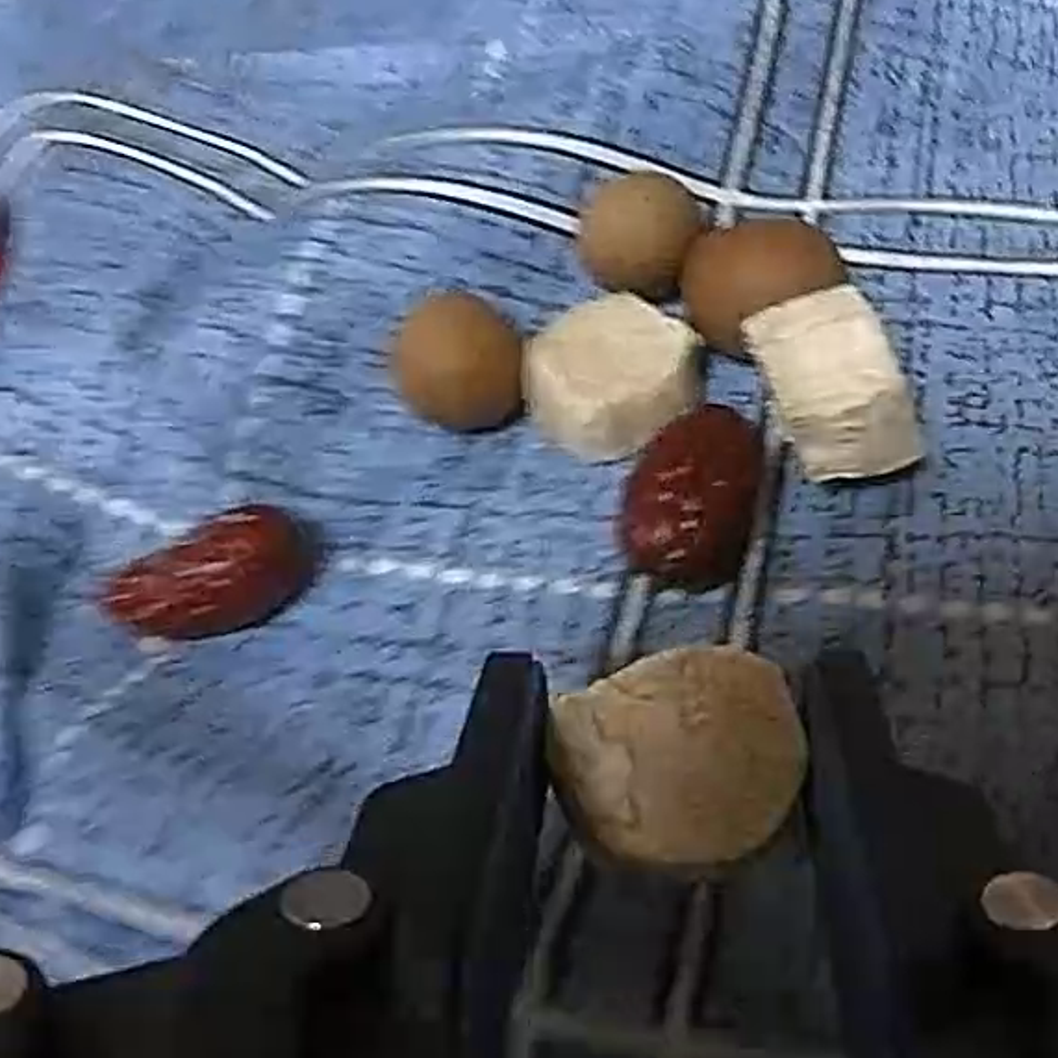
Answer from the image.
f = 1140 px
Prompt: Ignore everything else; how wide is the round beige cake at 677,755? Tell me briefly.
Response: Around 0.023 m, I'd say.

